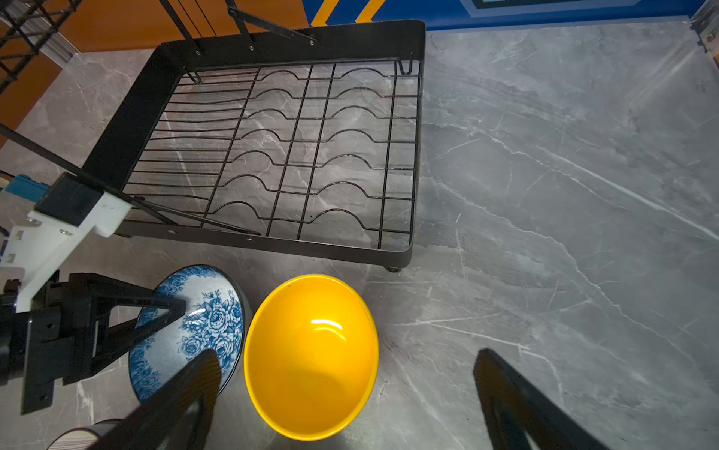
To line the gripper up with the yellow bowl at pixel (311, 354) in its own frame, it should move 3.5 cm to the left and 12.9 cm down.
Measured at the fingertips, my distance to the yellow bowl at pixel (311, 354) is 16.5 cm.
